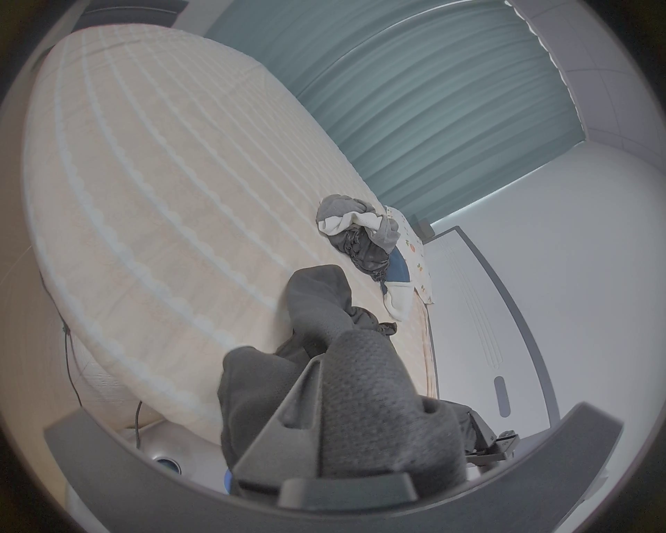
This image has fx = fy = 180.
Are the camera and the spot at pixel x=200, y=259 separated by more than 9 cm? Yes.
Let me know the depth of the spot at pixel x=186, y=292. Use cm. 16.2 cm.
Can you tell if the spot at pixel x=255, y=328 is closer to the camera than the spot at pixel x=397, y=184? Yes.
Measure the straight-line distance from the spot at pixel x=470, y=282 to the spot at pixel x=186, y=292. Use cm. 114.8 cm.
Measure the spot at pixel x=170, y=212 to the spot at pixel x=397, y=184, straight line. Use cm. 171.4 cm.
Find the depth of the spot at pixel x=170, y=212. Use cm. 17.3 cm.
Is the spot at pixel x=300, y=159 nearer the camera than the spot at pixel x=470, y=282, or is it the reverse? The spot at pixel x=300, y=159.
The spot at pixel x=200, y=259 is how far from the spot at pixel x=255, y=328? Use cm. 11.0 cm.
